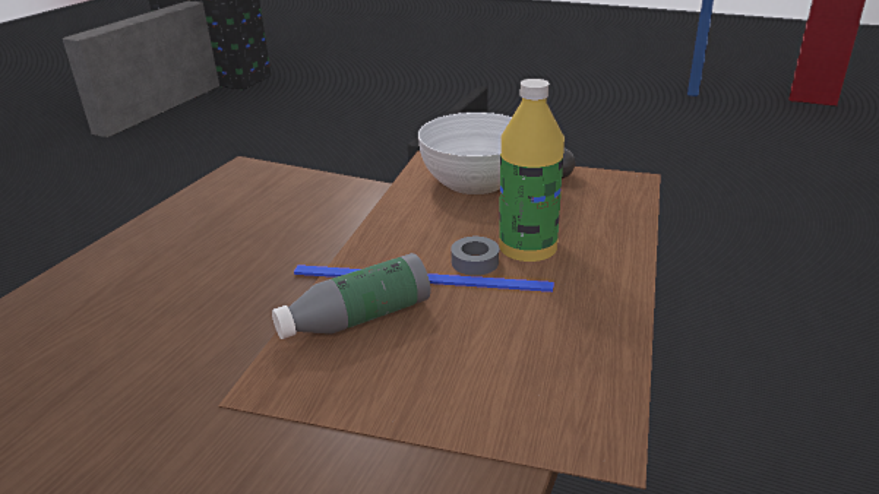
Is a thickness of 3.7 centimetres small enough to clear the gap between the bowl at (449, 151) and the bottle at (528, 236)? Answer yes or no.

yes

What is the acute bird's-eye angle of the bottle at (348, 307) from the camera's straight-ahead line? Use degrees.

62

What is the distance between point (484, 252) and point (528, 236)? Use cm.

5.8

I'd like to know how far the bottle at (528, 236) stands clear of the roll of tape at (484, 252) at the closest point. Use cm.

1.1

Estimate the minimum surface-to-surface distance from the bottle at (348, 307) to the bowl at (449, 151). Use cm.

19.7

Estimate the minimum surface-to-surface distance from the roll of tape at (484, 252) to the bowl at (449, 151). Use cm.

11.5

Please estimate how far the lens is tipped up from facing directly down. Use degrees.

59

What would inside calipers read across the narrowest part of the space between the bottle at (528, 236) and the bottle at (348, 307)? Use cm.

12.6

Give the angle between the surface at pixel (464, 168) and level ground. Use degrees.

81

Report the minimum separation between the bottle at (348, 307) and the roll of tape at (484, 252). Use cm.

6.0

